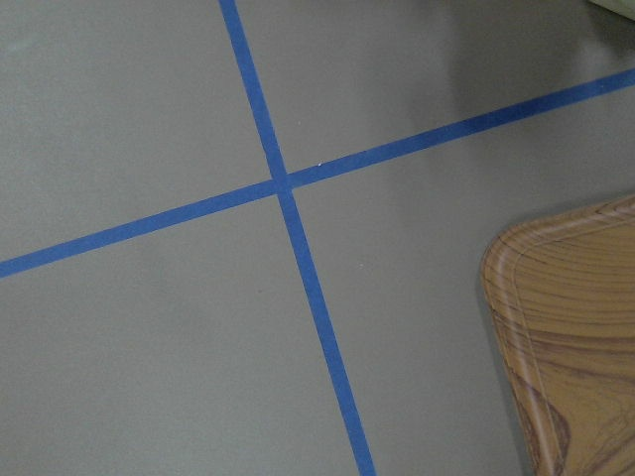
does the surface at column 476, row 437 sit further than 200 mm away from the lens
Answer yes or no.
yes
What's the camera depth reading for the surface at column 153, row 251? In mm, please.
around 299 mm
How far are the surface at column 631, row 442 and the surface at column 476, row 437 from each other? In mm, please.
around 86 mm
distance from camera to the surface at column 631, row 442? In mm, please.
around 264 mm
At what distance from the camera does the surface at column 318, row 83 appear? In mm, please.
around 293 mm
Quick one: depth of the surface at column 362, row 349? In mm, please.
around 288 mm
